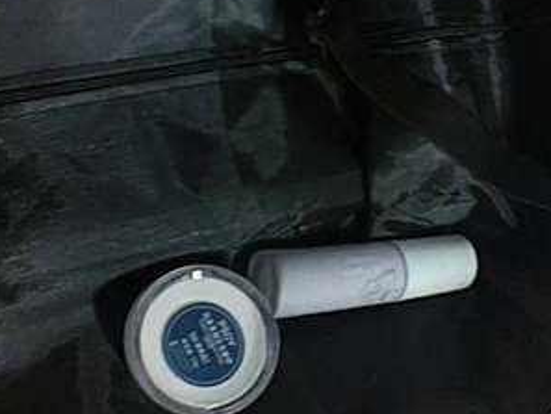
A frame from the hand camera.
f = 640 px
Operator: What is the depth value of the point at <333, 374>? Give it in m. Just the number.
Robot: 0.28
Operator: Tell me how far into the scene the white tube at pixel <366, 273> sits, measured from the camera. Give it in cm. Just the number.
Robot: 29
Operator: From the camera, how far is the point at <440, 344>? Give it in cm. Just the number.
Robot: 31
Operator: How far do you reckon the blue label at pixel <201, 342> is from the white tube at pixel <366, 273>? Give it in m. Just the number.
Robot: 0.09
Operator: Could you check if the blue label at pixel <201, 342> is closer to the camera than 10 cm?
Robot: No
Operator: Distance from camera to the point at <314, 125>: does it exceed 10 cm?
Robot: Yes
